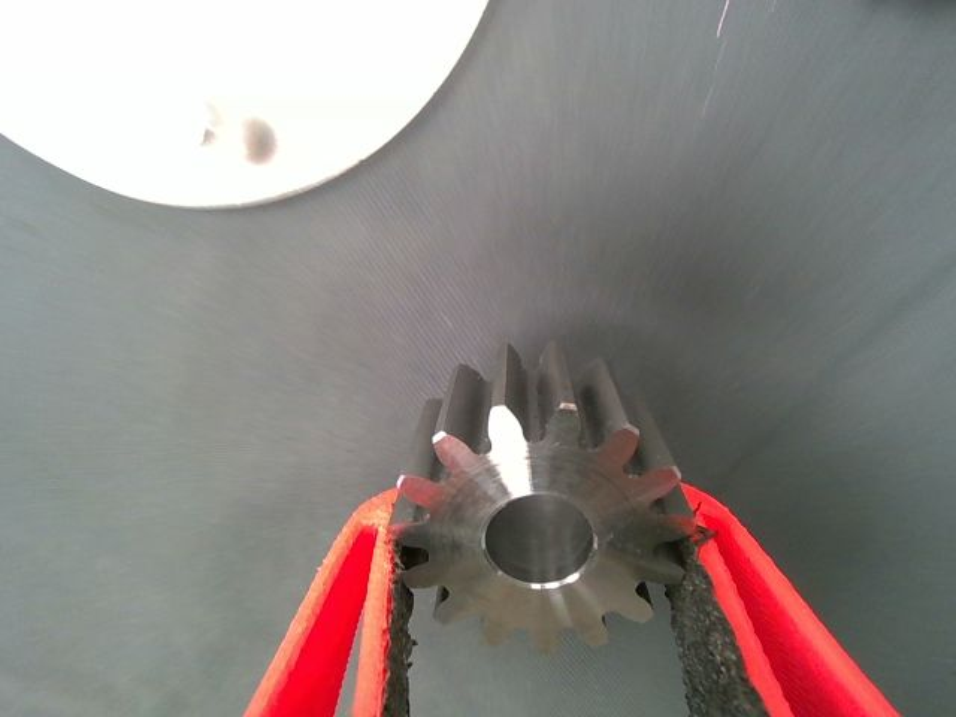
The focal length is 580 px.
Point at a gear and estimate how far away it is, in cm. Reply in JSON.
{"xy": [535, 534], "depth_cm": 7.9}
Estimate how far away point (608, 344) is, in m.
0.131
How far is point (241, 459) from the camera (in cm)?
14.8
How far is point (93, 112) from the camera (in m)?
0.116
